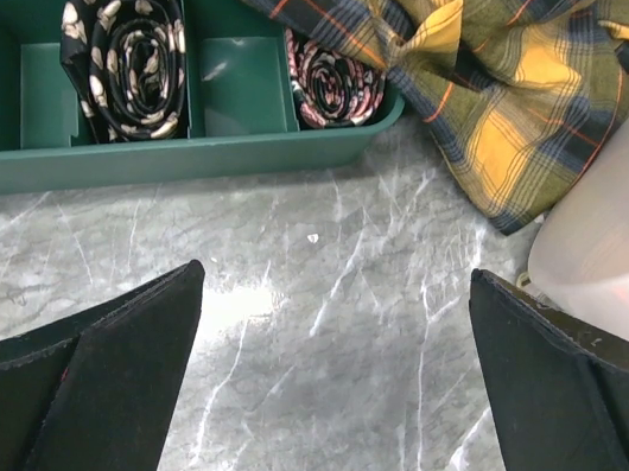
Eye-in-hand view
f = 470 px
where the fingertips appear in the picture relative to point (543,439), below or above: above
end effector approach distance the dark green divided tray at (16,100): 174 millimeters
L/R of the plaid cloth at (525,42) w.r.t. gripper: right
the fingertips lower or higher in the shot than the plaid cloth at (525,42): lower
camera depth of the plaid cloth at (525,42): 325 millimeters
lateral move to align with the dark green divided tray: 221 millimeters to the left
